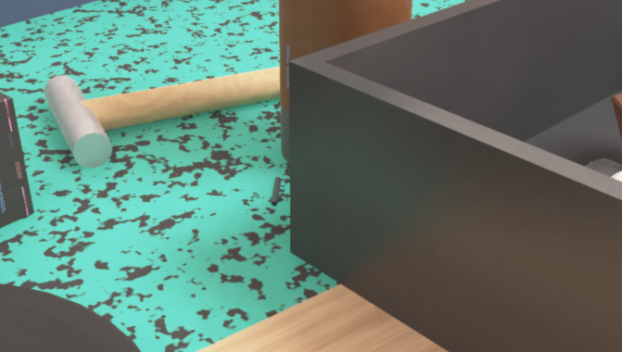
- depth at the spot at x=534, y=289: 36.8 cm
- depth at the hammer at x=146, y=107: 63.4 cm
- depth at the spot at x=74, y=331: 40.7 cm
